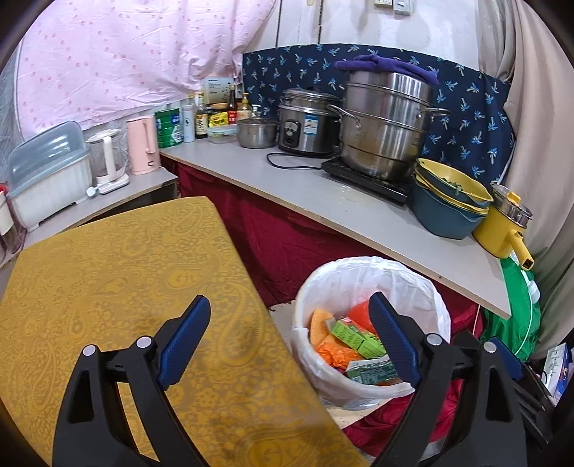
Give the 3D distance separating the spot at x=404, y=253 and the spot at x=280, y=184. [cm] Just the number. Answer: 36.4
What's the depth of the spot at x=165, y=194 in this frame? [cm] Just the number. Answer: 74.0
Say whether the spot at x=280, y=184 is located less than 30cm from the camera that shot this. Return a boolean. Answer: False
